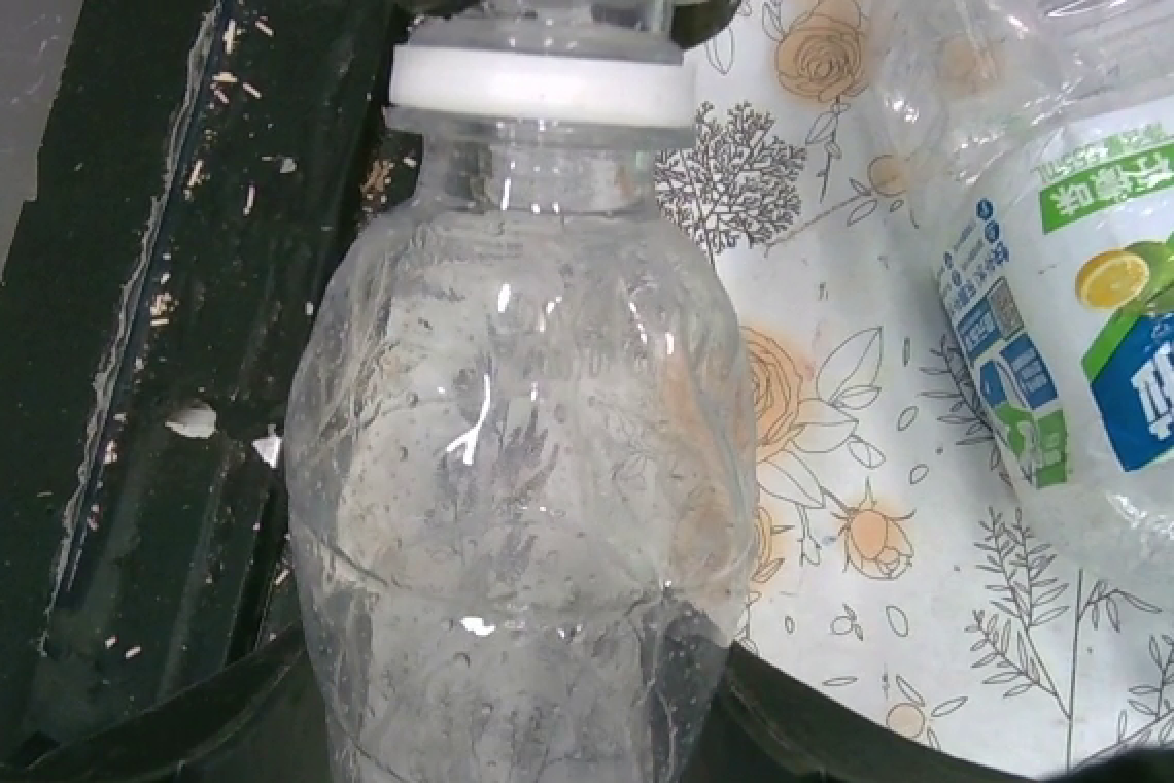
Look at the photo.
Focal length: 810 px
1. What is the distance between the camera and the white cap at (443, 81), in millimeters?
76 millimeters
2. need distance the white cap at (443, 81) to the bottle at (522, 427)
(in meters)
0.033 meters
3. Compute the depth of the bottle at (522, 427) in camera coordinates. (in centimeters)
7.8 centimeters
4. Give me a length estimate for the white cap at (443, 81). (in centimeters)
3.1 centimeters
